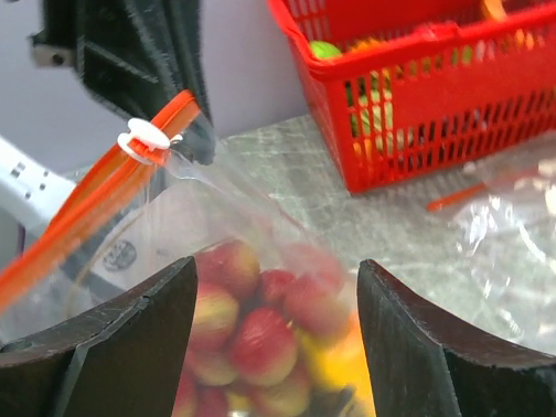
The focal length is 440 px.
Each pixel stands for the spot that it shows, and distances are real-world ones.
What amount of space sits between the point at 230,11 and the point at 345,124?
31.1 cm

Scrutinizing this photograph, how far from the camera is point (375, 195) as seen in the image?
25.13 inches

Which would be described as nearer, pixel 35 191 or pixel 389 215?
pixel 35 191

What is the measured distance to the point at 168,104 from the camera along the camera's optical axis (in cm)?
17.3

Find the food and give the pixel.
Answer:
(258, 337)

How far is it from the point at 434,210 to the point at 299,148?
0.256 m

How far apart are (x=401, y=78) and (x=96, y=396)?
49.4 centimetres

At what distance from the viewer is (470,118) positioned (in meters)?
0.565

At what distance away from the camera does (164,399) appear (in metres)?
0.114

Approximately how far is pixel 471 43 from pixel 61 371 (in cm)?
50.7

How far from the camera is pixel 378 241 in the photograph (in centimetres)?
58.3

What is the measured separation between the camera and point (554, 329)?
0.456 metres

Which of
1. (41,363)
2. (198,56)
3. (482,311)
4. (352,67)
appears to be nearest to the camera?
(41,363)

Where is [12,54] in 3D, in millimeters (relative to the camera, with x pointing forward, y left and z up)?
(669, 405, 235)

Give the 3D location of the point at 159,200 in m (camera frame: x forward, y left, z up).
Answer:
(0.172, 0.047, 0.003)

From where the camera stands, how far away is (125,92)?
211 millimetres

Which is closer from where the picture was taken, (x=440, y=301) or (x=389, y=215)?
(x=440, y=301)

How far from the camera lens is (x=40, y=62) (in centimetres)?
21.1
